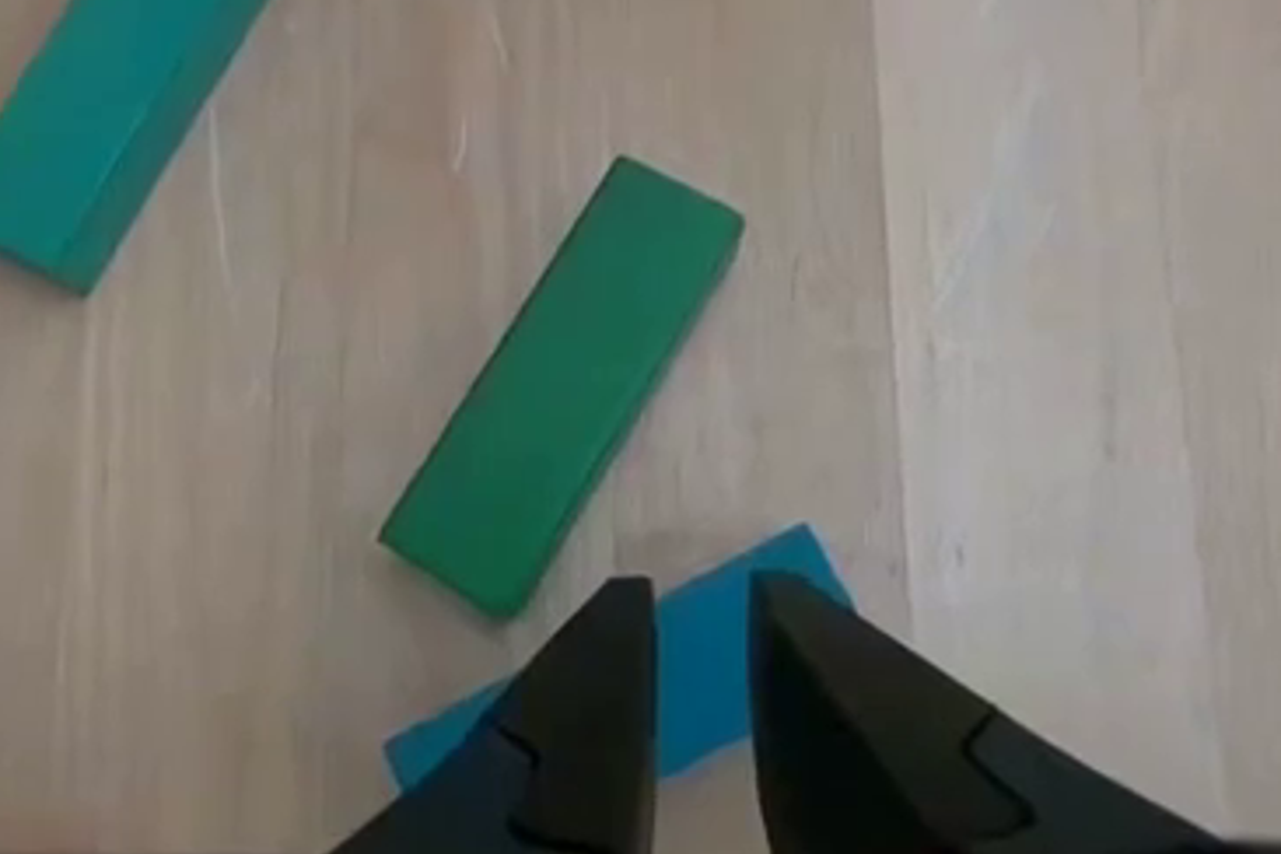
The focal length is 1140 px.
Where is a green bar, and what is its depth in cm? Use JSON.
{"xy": [502, 481], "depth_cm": 17.6}
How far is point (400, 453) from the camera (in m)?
0.191
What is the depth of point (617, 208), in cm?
18.4
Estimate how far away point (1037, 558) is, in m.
0.182
